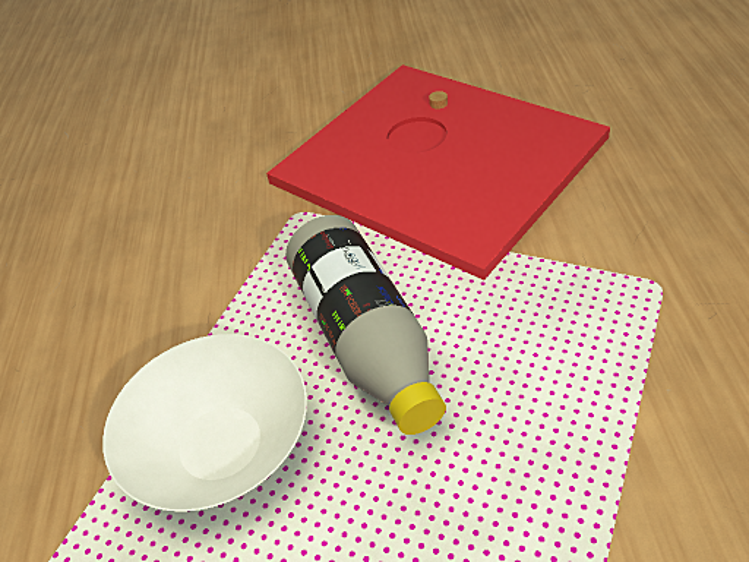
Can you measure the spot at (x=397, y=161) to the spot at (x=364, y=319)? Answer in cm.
21.2cm
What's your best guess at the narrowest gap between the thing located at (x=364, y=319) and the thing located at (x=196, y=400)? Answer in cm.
2.5cm
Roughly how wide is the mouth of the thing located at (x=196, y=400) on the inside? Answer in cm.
11.8cm
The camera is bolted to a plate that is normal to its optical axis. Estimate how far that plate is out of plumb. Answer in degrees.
46°
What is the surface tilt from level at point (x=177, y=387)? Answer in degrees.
42°
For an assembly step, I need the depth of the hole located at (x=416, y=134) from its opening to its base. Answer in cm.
0.5cm
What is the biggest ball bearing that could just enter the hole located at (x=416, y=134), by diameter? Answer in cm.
5.2cm
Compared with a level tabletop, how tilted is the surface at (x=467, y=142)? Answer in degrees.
0°
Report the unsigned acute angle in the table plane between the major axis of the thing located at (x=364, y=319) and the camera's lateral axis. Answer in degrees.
66°
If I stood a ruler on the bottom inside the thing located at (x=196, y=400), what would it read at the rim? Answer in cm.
3.1cm
